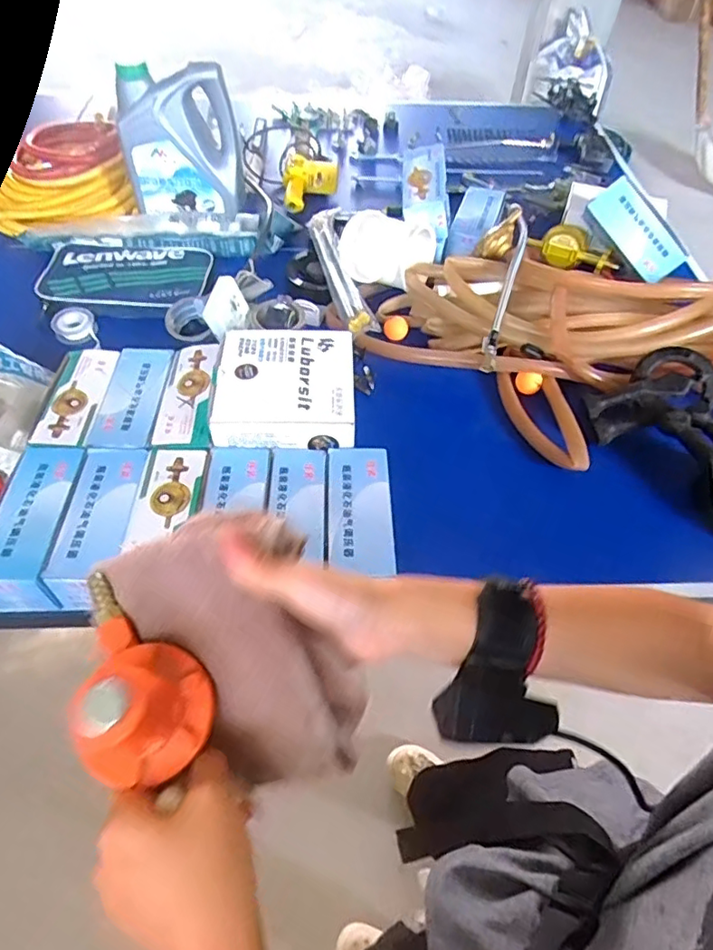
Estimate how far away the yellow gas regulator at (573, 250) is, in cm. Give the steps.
Edges: (527, 249), (616, 262)
True span ≈ 17.3 cm
Apparent span = √((616 - 527)² + (262 - 249)²) = 90 px
Focal length ≈ 580 px
Distance from the camera = focal length · true span / apparent span = 580 · 17.3 / 90 = 111.5 cm
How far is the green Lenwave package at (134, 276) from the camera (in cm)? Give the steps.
Edges: (37, 278), (206, 284)
True span ≈ 29.6 cm
Apparent span = √((206 - 37)² + (284 - 278)²) = 169 px
Distance from the camera = focal length · true span / apparent span = 580 · 29.6 / 169 = 101.6 cm
